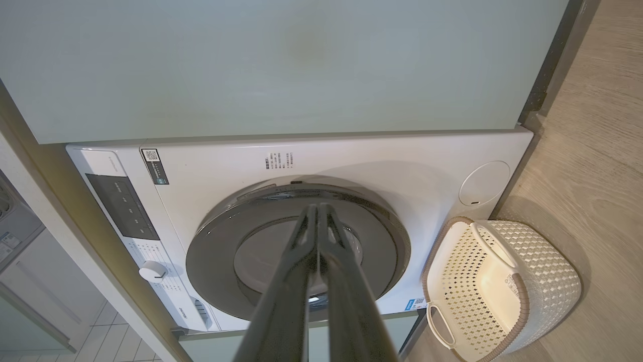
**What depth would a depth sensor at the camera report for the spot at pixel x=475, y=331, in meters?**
0.538

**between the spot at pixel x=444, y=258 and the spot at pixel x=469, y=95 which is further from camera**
spot at pixel x=444, y=258

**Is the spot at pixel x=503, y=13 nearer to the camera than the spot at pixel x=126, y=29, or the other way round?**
spot at pixel x=126, y=29

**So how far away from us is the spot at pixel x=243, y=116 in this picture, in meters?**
0.352

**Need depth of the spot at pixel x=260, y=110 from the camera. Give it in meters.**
0.350

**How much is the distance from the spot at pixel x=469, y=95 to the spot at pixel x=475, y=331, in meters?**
0.510

